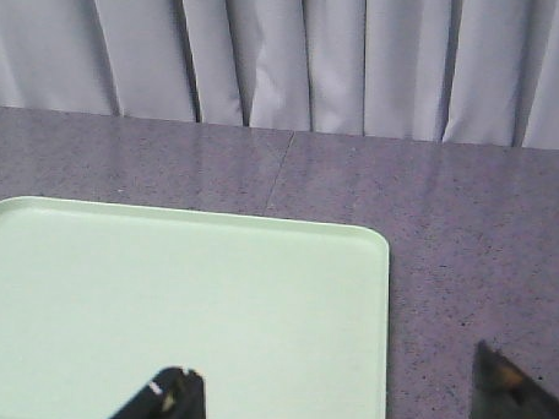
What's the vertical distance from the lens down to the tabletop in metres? 0.306
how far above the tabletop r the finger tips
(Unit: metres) 0.216
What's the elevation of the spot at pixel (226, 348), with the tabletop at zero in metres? 0.000
